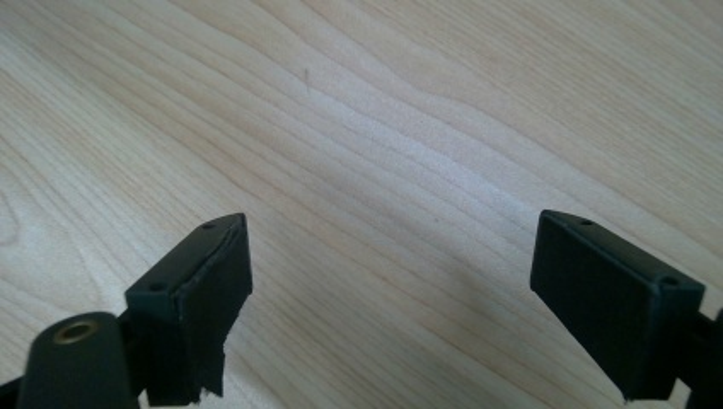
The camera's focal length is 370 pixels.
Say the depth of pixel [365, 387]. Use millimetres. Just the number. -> 111
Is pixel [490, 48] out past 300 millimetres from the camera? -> No.
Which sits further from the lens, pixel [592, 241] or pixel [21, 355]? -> pixel [21, 355]
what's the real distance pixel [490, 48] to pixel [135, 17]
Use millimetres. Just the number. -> 136
